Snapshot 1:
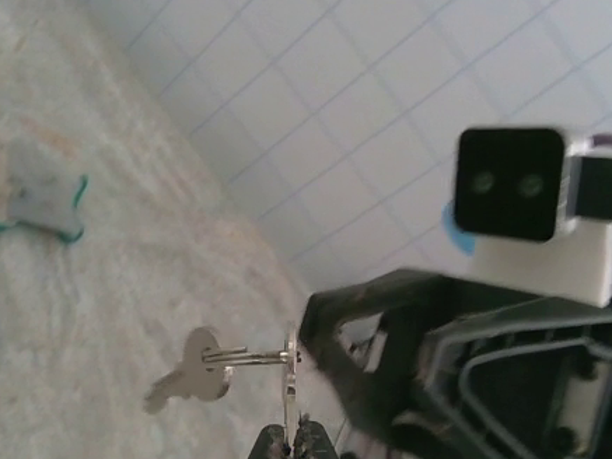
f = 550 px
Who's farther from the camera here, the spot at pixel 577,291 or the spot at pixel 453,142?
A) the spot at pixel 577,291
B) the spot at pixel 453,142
B
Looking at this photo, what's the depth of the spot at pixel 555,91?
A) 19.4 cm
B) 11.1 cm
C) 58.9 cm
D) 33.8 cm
C
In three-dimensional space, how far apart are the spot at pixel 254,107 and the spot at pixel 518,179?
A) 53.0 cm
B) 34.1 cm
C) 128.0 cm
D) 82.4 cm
A
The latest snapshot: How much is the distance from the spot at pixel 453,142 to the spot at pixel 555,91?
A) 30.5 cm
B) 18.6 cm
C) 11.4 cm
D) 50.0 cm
C
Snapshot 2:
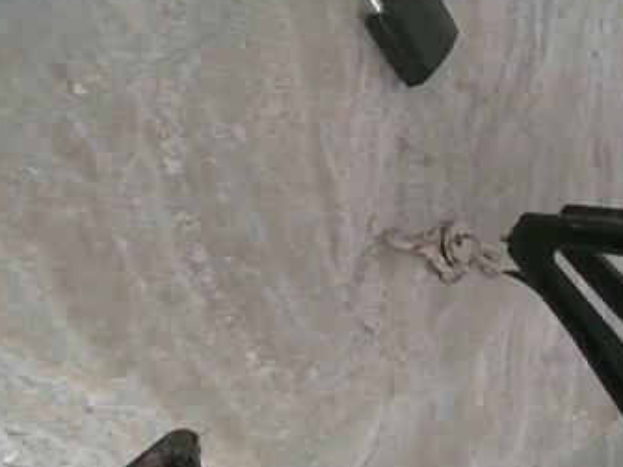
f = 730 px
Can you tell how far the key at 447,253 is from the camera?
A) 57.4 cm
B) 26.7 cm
B
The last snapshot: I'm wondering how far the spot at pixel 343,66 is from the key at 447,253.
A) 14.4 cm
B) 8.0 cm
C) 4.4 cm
B
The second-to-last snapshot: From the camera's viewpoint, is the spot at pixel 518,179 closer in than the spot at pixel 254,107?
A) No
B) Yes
B
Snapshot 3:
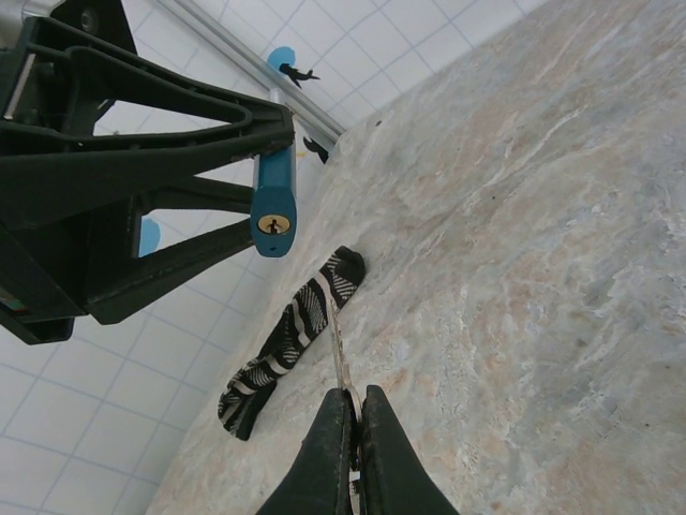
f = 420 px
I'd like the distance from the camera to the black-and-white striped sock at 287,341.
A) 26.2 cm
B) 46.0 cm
B
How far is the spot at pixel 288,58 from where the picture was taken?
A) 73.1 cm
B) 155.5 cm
A
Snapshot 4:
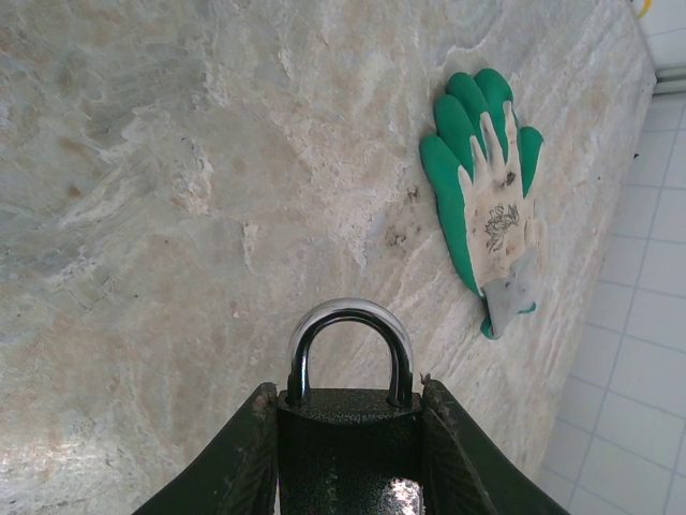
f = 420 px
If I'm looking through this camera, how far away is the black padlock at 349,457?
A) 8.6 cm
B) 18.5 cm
A
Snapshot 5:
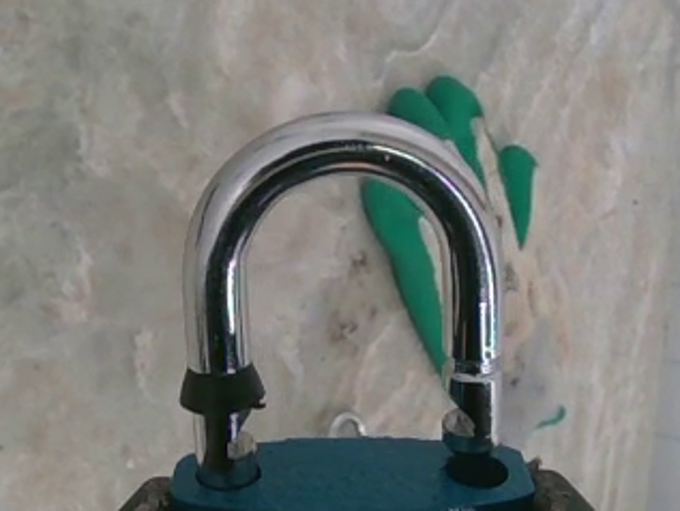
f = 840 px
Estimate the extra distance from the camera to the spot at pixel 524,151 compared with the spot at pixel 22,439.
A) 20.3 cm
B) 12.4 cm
A
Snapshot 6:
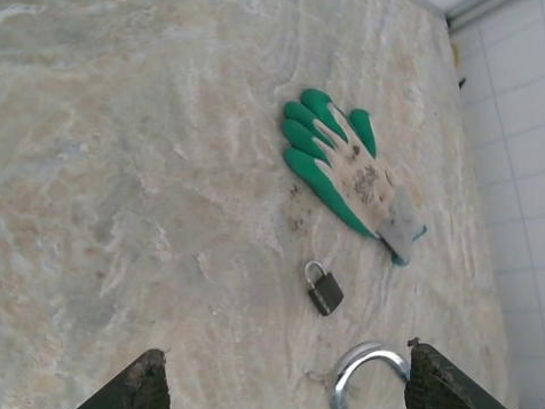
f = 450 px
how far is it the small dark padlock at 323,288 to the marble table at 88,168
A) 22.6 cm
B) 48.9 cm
A
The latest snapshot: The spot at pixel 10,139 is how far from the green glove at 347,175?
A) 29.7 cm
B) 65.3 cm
A
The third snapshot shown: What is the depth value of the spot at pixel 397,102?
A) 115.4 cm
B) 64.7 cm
B
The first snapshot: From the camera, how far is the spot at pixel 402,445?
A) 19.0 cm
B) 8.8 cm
A
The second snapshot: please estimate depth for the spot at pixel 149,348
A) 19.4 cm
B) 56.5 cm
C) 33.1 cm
A
